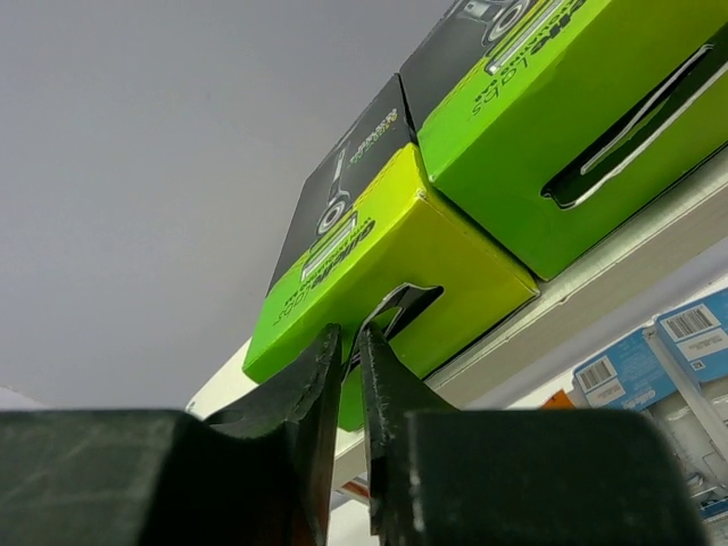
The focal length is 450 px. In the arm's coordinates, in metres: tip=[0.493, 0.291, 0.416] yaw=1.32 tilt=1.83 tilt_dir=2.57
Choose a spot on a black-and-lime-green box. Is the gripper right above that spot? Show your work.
Black-and-lime-green box: at (375, 241)
Spot straight below the gripper: (350, 334)
Error right in the image ≈ 0.032 m
Error up in the image ≈ -0.003 m
Image right, in the arm's axes = (cos(yaw), sin(yaw)) = (cos(1.32), sin(1.32)) = (0.248, 0.969)
Image up, in the arm's axes = (-sin(yaw), cos(yaw)) = (-0.969, 0.248)
Move = error right × image right + error up × image up = 0.032 × (0.248, 0.969) + (-0.003) × (-0.969, 0.248) = (0.011, 0.030) m
New position = tip + move = (0.493, 0.291) + (0.011, 0.030) = (0.504, 0.321) m
Length of the move = √(0.011² + 0.030²) = 0.032 m
Lined up (within 0.02 m)? 0.032 ≥ 0.02, so no
